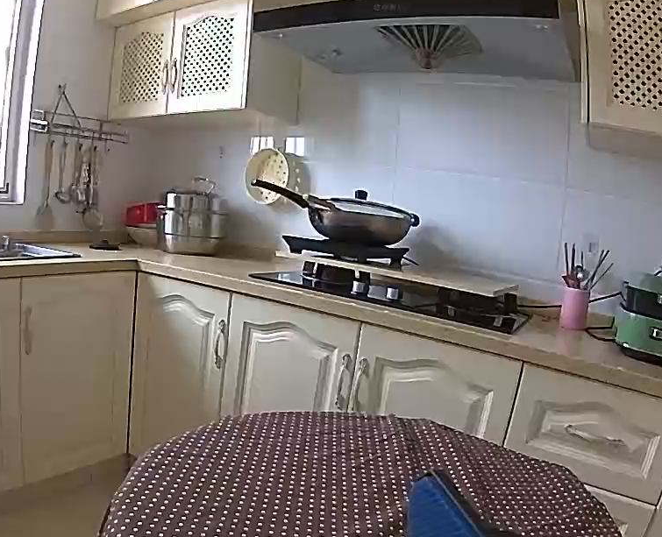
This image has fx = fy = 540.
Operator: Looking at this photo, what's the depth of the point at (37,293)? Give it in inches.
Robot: Somewhere near 53.9in.
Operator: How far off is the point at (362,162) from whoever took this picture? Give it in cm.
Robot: Close to 194.2cm.
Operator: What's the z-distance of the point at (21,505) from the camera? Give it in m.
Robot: Roughly 1.383m from the viewpoint.
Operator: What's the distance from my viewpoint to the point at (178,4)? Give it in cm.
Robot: It's 188.7cm away.
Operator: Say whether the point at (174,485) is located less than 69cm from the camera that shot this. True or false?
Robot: true
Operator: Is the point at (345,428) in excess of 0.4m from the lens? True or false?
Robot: true
